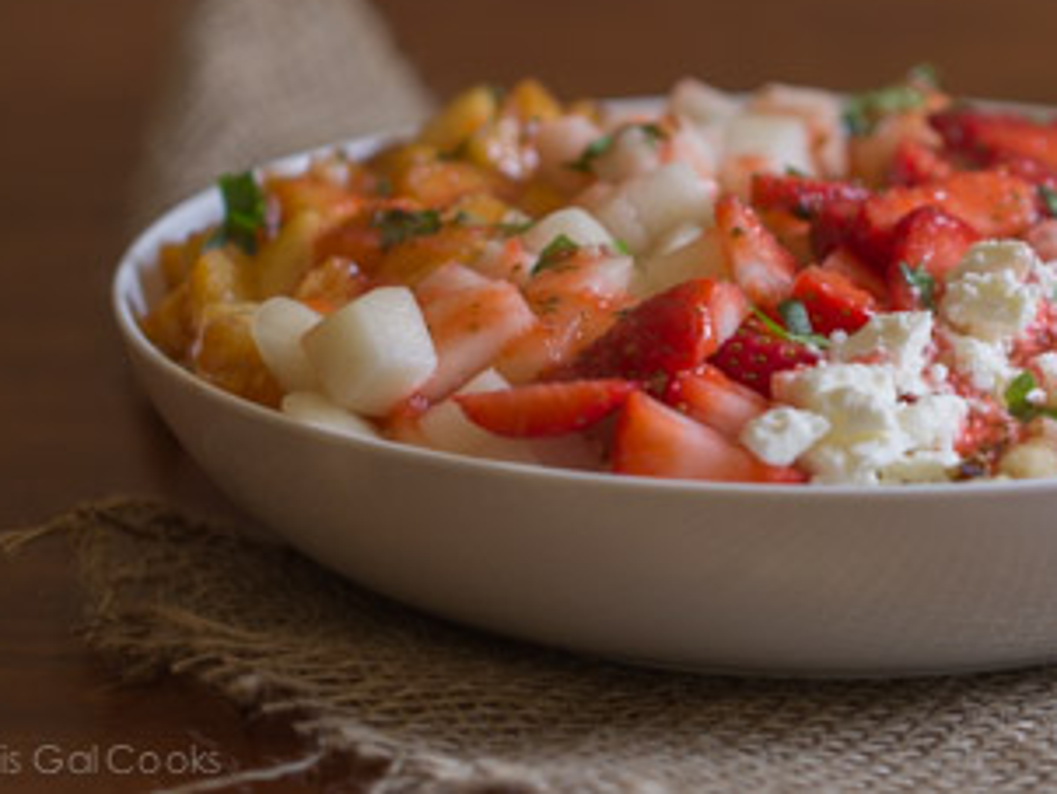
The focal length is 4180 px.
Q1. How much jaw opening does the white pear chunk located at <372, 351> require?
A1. ~1.8 centimetres.

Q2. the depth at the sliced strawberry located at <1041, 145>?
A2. ~71.0 centimetres.

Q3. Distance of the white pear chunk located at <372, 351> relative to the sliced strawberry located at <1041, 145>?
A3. ~14.0 centimetres.

